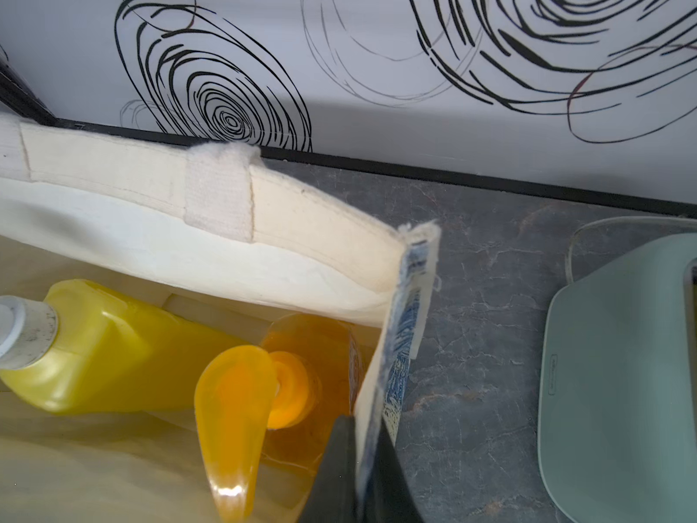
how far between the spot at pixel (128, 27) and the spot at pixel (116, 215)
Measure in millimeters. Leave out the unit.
412
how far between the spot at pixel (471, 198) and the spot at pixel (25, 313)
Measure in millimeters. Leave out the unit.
459
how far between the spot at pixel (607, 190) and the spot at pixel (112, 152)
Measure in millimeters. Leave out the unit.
570
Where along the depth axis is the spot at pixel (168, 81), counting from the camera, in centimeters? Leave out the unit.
47.8
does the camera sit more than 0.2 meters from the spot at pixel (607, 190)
Yes.
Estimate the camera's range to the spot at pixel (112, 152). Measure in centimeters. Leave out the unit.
15.3
